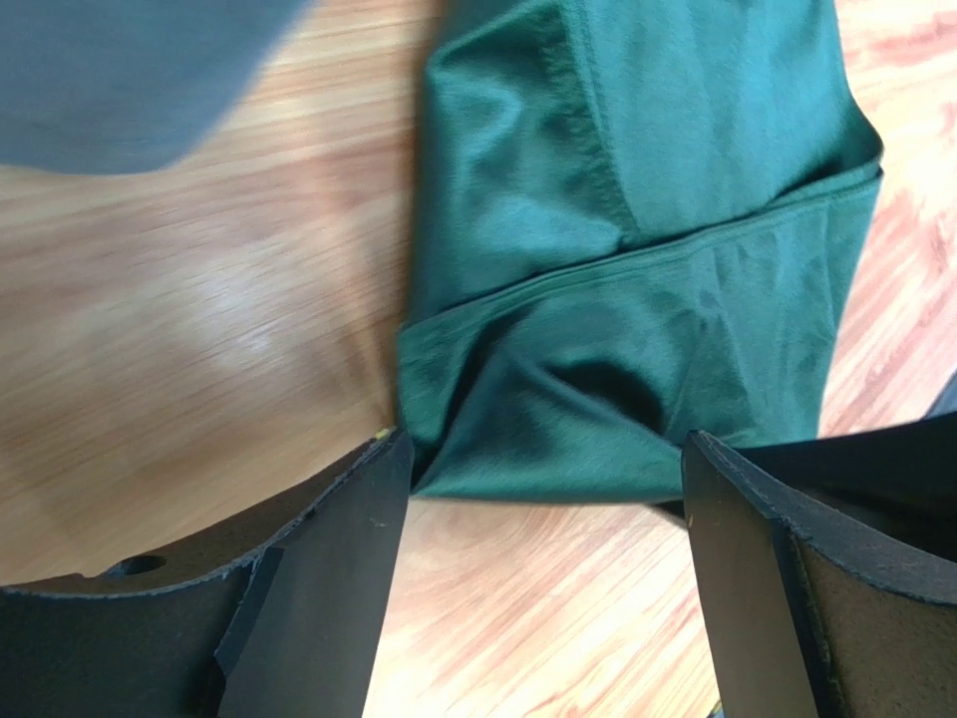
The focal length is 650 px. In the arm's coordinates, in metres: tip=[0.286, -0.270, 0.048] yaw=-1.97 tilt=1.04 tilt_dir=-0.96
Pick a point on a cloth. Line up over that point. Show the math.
Cloth: pixel (63, 86)
Spot straight below the gripper: (454, 428)
Gap right in the image ≈ -0.086 m
Gap up in the image ≈ 0.069 m
Image right, in the arm's axes = (cos(yaw), sin(yaw)) = (cos(-1.97), sin(-1.97)) = (-0.389, -0.921)
Image up, in the arm's axes = (-sin(yaw), cos(yaw)) = (0.921, -0.389)
Move = gap right · image right + gap up · image up = -0.086 · (-0.389, -0.921) + 0.069 · (0.921, -0.389) = (0.097, 0.052) m
Target = tip + move = (0.286, -0.270) + (0.097, 0.052) = (0.383, -0.218) m
Length of the move = √(0.097² + 0.052²) = 0.110 m
Already lined up (within 0.02 m)? 0.110 ≥ 0.02, so no
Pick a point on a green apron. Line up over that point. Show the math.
Green apron: pixel (652, 143)
Spot straight below the gripper: (454, 428)
Gap right in the image ≈ 0.081 m
Gap up in the image ≈ 0.093 m
Image right, in the arm's axes = (cos(yaw), sin(yaw)) = (cos(-1.97), sin(-1.97)) = (-0.389, -0.921)
Image up, in the arm's axes = (-sin(yaw), cos(yaw)) = (0.921, -0.389)
Move = gap right · image right + gap up · image up = 0.081 · (-0.389, -0.921) + 0.093 · (0.921, -0.389) = (0.054, -0.111) m
Target = tip + move = (0.286, -0.270) + (0.054, -0.111) = (0.340, -0.381) m
Length of the move = √(0.054² + (-0.111)²) = 0.123 m
Already lined up (within 0.02 m)? 0.123 ≥ 0.02, so no
